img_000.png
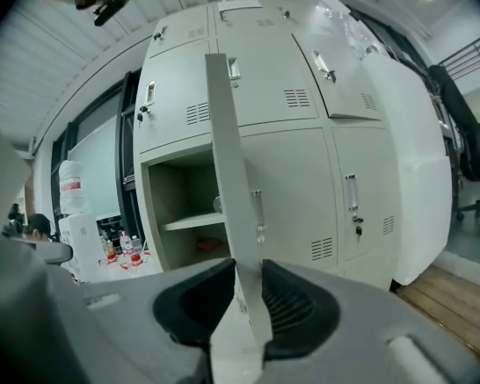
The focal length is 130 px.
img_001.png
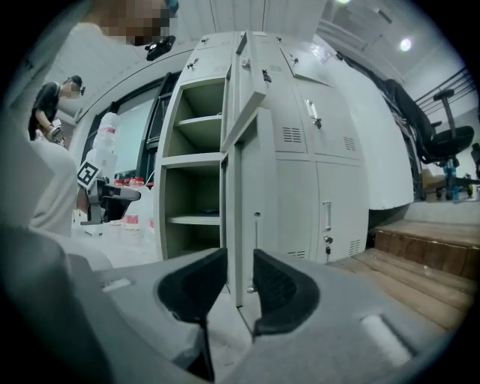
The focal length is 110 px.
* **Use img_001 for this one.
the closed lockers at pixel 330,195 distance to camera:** 35 cm
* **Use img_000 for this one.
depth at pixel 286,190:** 34 cm
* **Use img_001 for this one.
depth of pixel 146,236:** 54 cm
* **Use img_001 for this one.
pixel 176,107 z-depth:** 43 cm
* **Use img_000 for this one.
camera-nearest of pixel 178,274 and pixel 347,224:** Pixel 178,274
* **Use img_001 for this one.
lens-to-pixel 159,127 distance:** 131 cm
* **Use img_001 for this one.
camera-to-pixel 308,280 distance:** 5 cm
